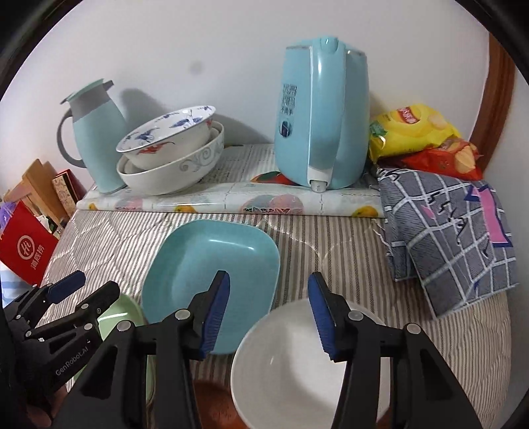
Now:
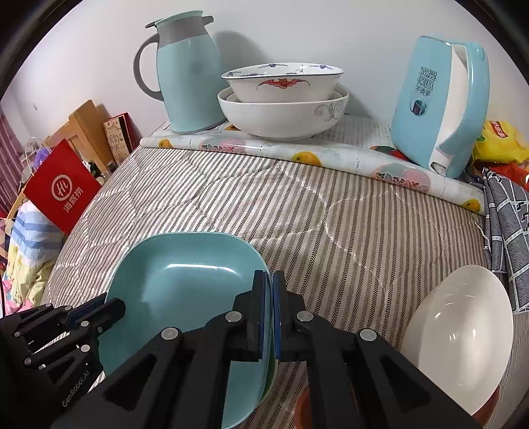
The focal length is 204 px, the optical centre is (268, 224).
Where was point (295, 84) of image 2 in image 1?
[162, 147]
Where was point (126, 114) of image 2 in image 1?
[68, 170]
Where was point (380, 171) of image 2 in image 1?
[246, 207]
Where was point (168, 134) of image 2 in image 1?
[96, 195]
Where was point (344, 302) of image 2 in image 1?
hidden
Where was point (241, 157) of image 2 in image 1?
[143, 214]
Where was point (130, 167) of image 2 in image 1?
[72, 229]
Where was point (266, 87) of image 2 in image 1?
[143, 155]
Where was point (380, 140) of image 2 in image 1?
[267, 166]
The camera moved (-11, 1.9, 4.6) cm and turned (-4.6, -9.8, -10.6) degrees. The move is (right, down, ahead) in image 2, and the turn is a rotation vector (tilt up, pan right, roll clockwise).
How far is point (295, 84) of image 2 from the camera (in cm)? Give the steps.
Same point in image 1: (162, 147)
Lens distortion: too large to triangulate
Depth by eye ≈ 19.3 cm
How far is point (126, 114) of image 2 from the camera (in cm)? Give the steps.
Same point in image 1: (68, 170)
Lens distortion: too large to triangulate
Depth by eye ≈ 50.5 cm
